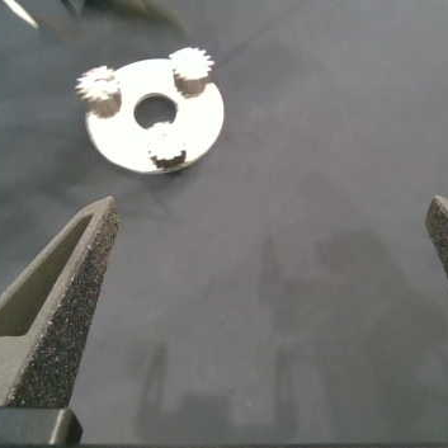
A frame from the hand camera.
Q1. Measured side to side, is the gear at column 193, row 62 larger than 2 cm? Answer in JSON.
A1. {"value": true}

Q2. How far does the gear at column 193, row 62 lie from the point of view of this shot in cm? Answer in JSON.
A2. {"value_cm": 42}

